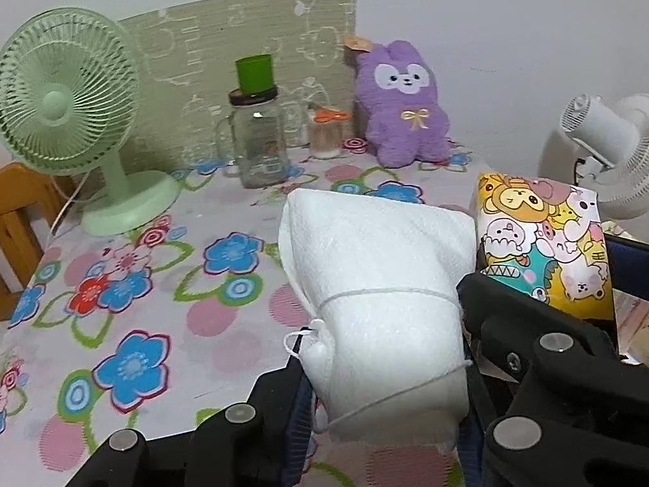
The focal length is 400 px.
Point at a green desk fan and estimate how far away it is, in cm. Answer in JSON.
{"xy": [65, 77], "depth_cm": 30.9}
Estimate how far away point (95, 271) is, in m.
0.409
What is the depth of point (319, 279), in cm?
10.3
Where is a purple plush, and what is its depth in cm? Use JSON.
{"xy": [408, 126], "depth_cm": 58.0}
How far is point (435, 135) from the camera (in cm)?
59.8
